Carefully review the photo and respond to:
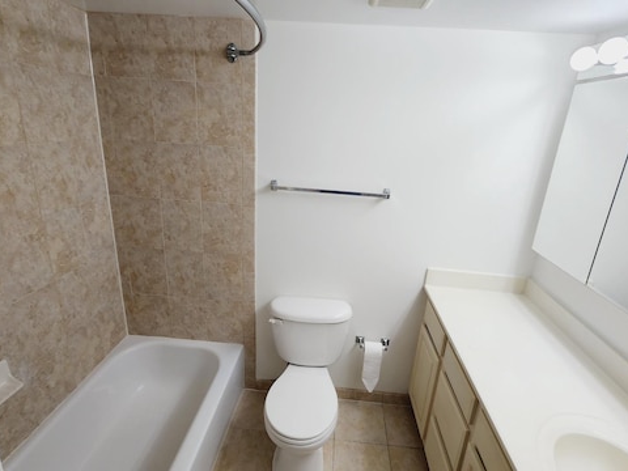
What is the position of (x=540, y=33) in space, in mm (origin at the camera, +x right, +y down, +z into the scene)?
(1020, -907, 1441)

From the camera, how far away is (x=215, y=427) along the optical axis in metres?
1.62

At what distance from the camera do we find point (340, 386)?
208 centimetres

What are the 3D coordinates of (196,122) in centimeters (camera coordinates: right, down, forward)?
(-58, -57, 165)

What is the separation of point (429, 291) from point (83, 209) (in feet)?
5.97

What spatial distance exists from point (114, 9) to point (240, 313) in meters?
1.63

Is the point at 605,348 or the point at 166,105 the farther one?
the point at 166,105

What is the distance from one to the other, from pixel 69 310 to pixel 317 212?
4.22 ft

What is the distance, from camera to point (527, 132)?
1557mm

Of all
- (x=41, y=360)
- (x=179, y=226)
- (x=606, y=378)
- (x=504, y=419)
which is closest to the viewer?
(x=504, y=419)

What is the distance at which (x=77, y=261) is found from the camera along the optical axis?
162 cm

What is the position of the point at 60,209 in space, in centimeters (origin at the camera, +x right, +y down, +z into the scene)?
(-114, -12, 150)

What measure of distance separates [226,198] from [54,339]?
1008mm

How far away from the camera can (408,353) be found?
1975 mm

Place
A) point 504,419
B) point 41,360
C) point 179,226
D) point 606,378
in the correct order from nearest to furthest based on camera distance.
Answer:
1. point 504,419
2. point 606,378
3. point 41,360
4. point 179,226

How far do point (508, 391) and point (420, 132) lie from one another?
3.82ft

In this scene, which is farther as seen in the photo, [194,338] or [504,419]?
[194,338]

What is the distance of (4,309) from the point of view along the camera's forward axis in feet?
4.15

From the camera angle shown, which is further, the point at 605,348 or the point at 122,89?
the point at 122,89

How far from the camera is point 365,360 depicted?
1.87m

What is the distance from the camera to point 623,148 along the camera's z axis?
1.22 metres

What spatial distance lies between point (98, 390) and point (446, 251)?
1998mm

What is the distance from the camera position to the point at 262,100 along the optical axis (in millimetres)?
1612
